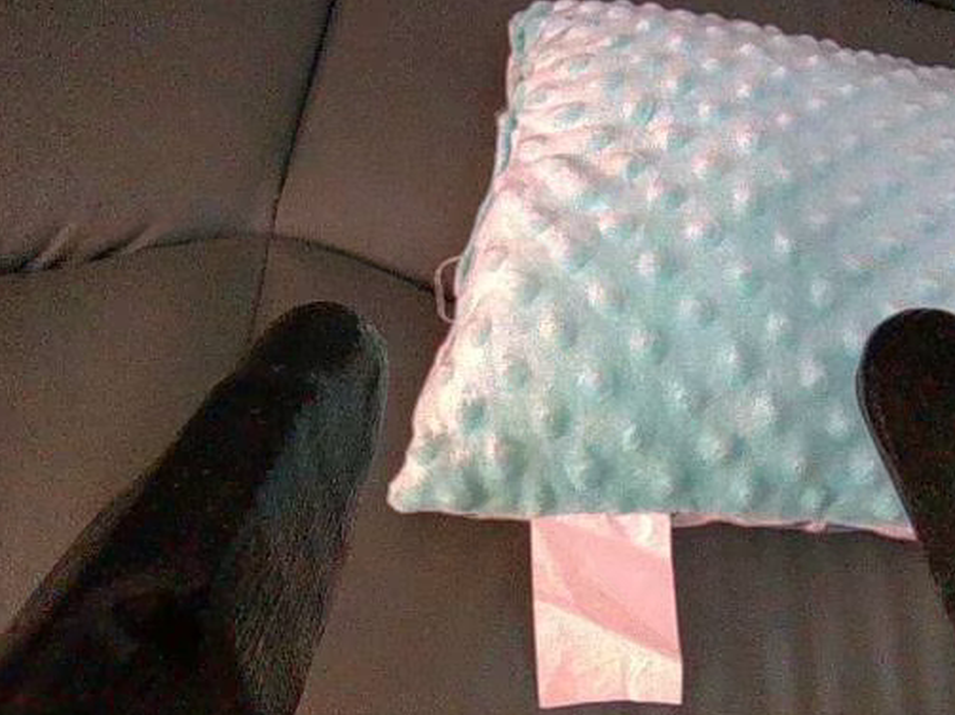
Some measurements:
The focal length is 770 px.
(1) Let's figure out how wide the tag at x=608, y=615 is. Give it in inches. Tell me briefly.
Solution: A gripper closing on the tag at x=608, y=615 needs an opening of about 1.8 in.
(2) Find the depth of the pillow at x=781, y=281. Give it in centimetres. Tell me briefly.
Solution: The distance between the lens and the pillow at x=781, y=281 is 24.8 cm.
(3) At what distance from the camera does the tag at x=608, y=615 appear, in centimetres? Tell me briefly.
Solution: In this image, the depth of the tag at x=608, y=615 is roughly 24.0 cm.
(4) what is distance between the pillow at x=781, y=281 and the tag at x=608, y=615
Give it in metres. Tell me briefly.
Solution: Taking depth into account, the pillow at x=781, y=281 and the tag at x=608, y=615 are 0.120 m apart.
